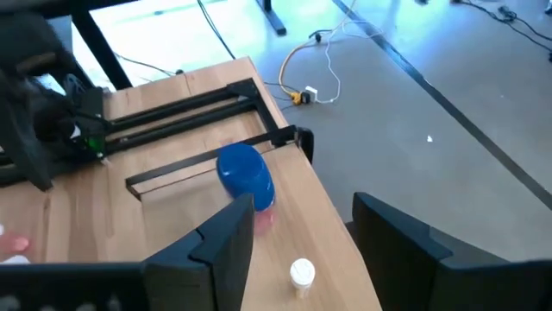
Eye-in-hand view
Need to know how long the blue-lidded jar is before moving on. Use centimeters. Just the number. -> 6.3
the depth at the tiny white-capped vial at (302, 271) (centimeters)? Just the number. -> 20.0
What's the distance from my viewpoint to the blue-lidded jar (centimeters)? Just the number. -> 23.1
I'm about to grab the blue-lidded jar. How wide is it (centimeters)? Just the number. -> 3.9
